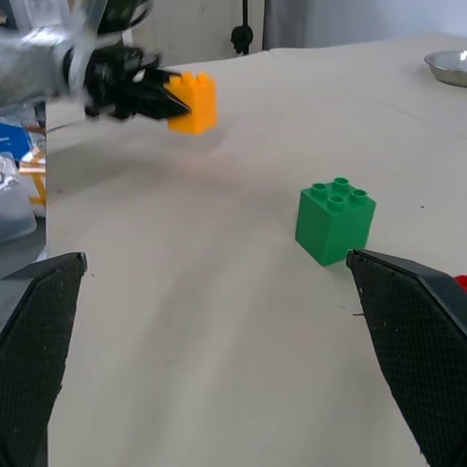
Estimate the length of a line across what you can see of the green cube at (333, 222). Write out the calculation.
True size ≈ 4.3 cm
Edges: (297, 213), (369, 231)
Size in pixels = √((369 - 297)² + (231 - 213)²) = 74 px
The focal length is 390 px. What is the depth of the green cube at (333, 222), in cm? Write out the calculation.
Distance from the camera = focal length × true size / size in pixels = 390 × 4.3 / 74 = 22.7 cm
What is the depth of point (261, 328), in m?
0.196
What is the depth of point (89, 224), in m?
0.282
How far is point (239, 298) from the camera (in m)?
0.214
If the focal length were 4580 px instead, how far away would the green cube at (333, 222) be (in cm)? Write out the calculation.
Distance from the camera = focal length × true size / size in pixels = 4580 × 4.3 / 74 = 266.1 cm
